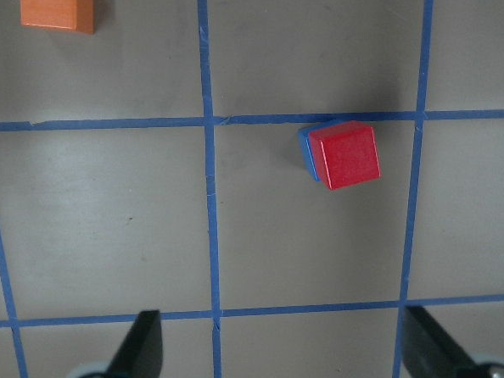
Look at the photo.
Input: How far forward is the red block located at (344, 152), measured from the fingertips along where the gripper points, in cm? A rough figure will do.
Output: 20
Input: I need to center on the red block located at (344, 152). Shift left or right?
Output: right
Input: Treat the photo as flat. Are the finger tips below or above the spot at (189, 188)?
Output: below
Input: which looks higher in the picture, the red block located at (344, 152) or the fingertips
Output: the red block located at (344, 152)
